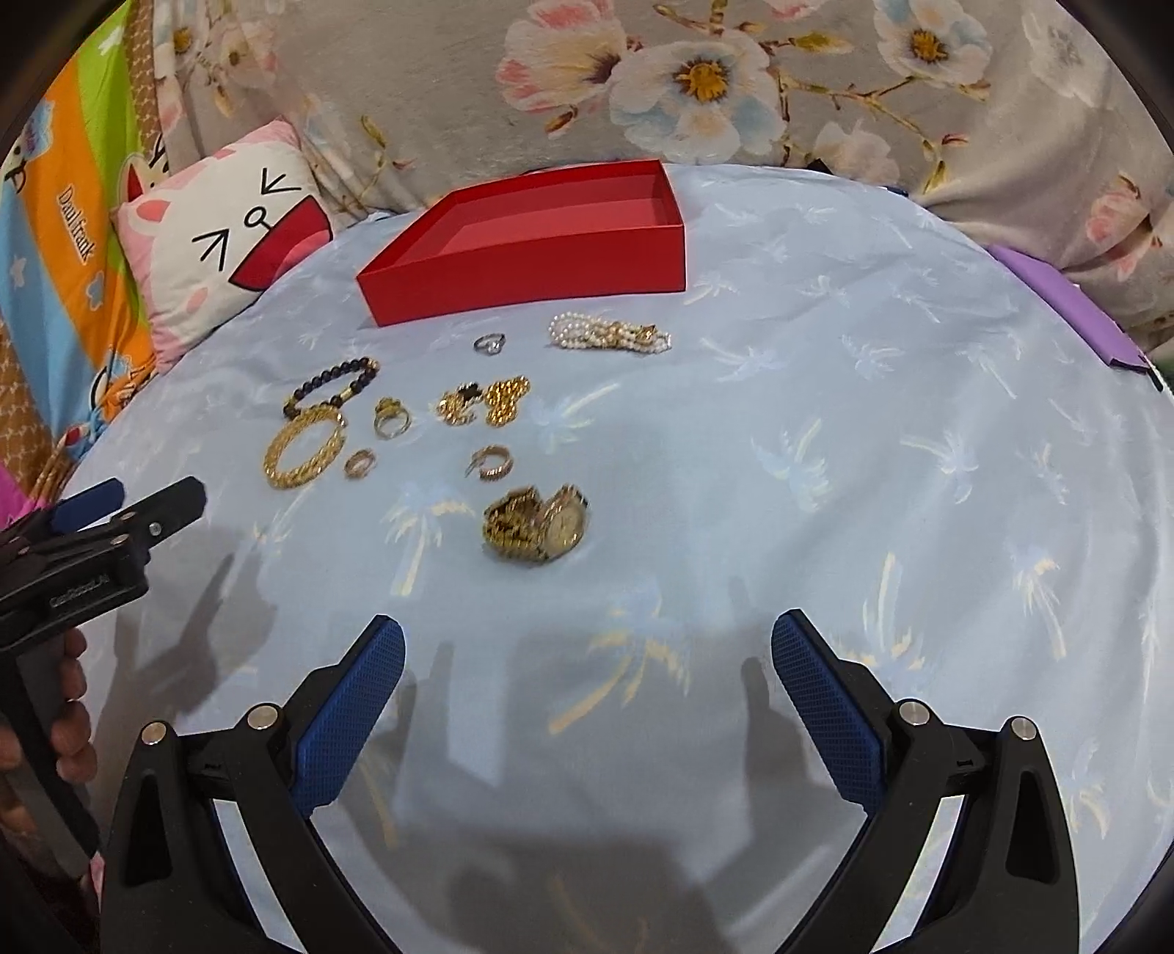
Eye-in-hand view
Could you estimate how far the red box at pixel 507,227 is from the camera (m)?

about 0.423 metres

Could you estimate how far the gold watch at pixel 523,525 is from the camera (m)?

about 0.160 metres

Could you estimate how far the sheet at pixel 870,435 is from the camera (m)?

about 0.178 metres

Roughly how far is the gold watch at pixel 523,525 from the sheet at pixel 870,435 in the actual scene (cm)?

about 15.7 centimetres

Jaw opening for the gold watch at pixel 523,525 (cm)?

about 3.8 centimetres

